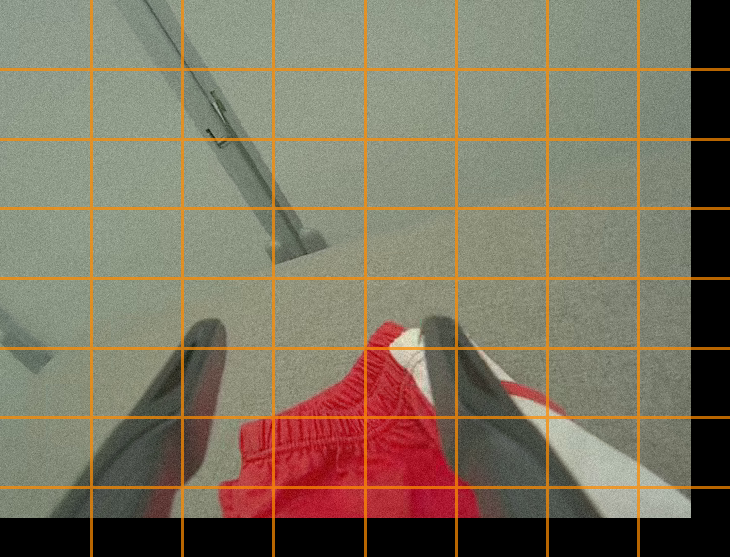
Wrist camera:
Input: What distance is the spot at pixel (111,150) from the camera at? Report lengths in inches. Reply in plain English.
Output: That's 31.6 in.
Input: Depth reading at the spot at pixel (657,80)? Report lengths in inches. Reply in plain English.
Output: That's 22.3 in.
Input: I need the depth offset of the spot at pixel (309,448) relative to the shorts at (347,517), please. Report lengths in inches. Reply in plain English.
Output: Estimated 1.1 in.
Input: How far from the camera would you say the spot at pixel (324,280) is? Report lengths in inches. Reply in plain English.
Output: Roughly 15.6 in.
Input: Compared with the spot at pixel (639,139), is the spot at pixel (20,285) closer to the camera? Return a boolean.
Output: False
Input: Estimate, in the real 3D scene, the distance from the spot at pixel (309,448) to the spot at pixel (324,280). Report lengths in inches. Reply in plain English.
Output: roughly 7.9 in
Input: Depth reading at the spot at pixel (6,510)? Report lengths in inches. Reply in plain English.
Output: About 14.4 in from the camera.
